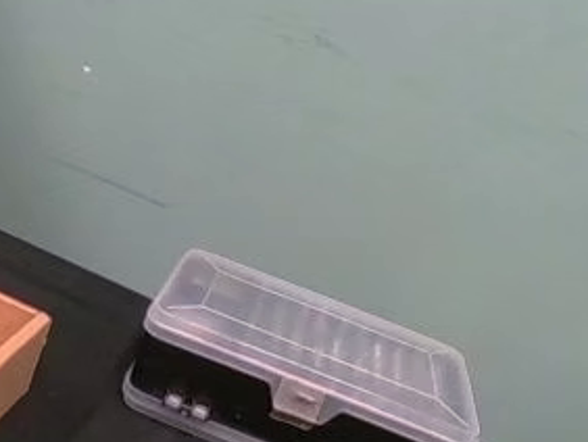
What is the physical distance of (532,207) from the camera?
2.228 ft

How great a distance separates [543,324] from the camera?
0.702 meters

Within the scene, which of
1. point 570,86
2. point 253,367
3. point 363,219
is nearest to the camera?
point 253,367

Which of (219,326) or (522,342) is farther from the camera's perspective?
(522,342)

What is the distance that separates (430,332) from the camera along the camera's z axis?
724 mm

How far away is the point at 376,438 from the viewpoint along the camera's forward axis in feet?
1.179

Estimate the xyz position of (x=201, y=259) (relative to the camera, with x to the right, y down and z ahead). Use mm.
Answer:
(-48, 20, 423)

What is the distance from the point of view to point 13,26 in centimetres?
72.1

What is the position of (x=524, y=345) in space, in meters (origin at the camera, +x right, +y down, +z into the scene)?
(0.188, 0.105, 0.711)

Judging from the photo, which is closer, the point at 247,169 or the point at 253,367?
the point at 253,367

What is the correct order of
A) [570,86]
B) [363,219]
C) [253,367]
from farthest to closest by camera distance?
1. [363,219]
2. [570,86]
3. [253,367]

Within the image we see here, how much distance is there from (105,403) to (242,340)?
69 mm

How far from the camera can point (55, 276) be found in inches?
17.54

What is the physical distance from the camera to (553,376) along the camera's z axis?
2.337 feet

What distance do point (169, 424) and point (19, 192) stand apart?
1.544 ft

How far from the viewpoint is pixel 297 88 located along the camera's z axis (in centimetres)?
69.0

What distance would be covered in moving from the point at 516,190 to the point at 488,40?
116 millimetres

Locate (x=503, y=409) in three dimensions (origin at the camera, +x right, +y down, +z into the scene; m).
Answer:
(0.178, 0.164, 0.730)

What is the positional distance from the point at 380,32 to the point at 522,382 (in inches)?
12.31

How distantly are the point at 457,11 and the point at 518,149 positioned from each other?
0.113m

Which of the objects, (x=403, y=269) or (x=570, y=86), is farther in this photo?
(x=403, y=269)

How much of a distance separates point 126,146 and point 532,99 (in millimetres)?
334

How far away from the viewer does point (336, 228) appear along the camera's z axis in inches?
28.15
